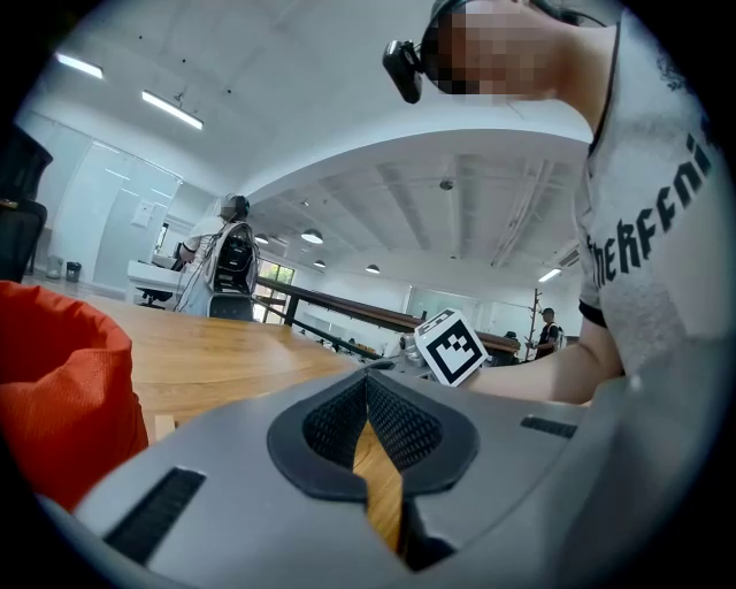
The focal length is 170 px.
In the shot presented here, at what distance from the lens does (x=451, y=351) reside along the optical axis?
0.17 metres

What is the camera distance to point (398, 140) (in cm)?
100.8

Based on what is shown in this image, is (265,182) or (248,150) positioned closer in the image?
(265,182)

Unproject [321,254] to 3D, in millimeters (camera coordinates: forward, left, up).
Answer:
(5803, 1544, 1194)

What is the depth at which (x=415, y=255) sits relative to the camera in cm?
533.8

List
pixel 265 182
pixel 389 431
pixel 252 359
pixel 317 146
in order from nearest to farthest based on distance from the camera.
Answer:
pixel 389 431, pixel 252 359, pixel 317 146, pixel 265 182

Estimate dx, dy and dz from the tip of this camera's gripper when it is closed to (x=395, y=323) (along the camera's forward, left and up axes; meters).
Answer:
(0.685, -0.127, -0.108)

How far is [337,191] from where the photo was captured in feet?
11.10

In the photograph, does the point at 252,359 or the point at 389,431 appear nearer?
the point at 389,431

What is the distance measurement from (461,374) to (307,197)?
14.840 feet

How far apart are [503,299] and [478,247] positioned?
71.87 inches

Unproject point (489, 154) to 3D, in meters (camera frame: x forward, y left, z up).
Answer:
(0.835, -0.822, 0.902)

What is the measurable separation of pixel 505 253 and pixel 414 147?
13.887 ft

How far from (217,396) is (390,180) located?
11.287 feet

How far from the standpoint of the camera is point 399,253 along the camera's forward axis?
5482 mm

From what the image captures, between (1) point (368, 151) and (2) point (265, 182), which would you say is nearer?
(1) point (368, 151)

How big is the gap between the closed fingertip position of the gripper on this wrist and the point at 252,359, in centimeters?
53.6

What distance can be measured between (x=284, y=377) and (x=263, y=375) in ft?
0.19

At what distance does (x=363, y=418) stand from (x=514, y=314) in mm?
6126

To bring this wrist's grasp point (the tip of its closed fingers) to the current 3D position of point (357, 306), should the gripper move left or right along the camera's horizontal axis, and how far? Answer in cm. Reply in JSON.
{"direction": "left", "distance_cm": 5.6}

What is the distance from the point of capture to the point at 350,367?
647 millimetres

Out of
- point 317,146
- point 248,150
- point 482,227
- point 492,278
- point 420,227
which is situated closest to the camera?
point 317,146

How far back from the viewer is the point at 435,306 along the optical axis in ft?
16.88

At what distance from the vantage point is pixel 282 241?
18.141 feet

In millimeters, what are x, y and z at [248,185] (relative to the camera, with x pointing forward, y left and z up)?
(2412, 2041, 1807)

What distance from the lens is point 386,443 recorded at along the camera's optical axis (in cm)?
7.7

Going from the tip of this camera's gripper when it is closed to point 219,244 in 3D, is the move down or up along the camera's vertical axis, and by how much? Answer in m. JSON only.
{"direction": "up", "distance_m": 0.299}
